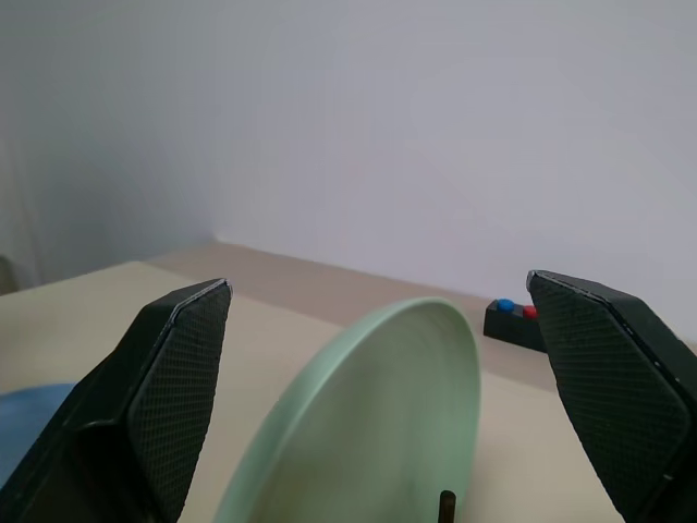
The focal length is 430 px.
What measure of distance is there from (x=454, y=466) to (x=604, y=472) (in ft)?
0.62

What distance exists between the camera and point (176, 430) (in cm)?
6.8

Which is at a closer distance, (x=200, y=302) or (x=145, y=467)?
(x=145, y=467)

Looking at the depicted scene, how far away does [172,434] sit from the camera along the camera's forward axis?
0.07 m

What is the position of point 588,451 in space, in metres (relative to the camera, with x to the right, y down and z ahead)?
(0.046, 0.036, 0.079)

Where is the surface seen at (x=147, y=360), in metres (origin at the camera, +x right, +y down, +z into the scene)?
(-0.029, 0.015, 0.062)

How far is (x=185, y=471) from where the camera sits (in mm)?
72

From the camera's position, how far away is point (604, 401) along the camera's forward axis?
0.235 feet

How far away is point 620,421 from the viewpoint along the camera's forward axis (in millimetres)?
68

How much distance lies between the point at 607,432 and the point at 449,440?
179mm

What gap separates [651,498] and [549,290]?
0.136 feet

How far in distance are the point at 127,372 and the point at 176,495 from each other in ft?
0.08

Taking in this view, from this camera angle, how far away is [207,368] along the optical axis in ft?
0.27

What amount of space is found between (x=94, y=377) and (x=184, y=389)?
0.01 m

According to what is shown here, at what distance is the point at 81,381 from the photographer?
63mm

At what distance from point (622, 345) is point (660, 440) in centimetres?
1.4

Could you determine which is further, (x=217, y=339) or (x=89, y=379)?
(x=217, y=339)

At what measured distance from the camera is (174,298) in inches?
3.28

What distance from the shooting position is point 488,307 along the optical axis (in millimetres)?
527

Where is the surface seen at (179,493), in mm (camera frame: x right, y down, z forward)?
(-27, 39, 70)
